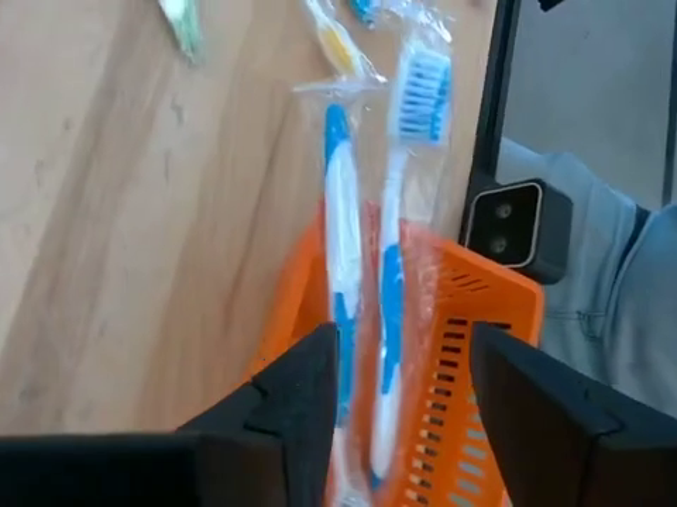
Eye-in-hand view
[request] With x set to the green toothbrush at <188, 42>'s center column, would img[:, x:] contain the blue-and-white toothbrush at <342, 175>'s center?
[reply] yes
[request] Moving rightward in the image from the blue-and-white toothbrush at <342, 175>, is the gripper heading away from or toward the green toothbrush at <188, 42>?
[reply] away from
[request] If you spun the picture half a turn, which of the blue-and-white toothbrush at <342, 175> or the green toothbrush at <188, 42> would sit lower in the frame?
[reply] the green toothbrush
